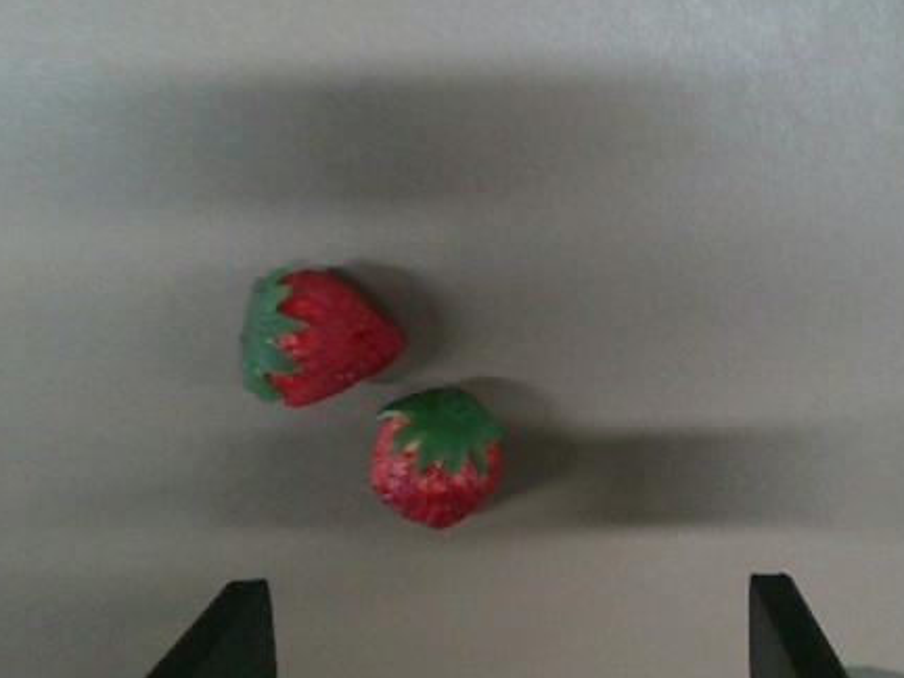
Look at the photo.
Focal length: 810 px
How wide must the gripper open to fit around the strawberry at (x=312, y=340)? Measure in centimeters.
roughly 4 centimeters
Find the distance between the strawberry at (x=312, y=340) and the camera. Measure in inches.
roughly 7 inches
